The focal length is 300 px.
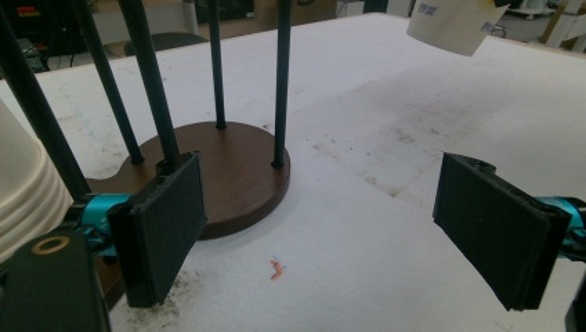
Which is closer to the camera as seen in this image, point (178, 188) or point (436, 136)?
point (178, 188)

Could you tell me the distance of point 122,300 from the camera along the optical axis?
127 mm

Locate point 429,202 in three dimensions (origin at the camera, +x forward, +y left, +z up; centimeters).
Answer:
(18.5, -8.5, -2.3)

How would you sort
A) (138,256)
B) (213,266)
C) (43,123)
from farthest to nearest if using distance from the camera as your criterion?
(213,266) → (43,123) → (138,256)

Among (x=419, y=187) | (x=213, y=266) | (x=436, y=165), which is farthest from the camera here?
(x=436, y=165)

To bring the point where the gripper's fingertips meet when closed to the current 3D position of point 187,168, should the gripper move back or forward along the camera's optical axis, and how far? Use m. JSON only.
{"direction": "back", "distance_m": 0.023}

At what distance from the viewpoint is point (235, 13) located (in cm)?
241.5

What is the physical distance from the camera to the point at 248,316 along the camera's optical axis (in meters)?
0.125

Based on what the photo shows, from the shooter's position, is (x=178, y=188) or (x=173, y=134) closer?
(x=178, y=188)

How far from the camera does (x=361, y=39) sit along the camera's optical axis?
0.497 meters

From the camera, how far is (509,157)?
9.03 inches

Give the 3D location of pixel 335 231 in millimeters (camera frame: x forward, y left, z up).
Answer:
(164, -24, -36)

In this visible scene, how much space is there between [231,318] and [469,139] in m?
0.231

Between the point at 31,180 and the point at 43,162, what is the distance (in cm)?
1.0

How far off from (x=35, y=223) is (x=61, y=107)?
7.97 inches

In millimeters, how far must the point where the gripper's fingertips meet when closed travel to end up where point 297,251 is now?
55

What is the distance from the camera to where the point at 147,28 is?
0.324 feet

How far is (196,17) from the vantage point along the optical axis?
2.009 m

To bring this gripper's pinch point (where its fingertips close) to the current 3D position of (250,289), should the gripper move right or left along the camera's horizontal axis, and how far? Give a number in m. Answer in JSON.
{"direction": "left", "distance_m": 0.029}

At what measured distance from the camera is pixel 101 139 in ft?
0.750

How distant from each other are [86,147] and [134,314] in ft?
0.489

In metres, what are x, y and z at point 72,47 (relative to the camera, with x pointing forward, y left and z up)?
(1.794, 1.325, 0.710)

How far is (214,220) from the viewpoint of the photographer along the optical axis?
154mm

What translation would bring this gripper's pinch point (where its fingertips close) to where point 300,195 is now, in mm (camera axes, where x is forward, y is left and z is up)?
(74, 5, -12)

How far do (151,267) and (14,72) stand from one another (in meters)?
0.070

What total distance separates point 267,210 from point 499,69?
39.8 cm

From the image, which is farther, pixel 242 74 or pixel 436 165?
pixel 242 74
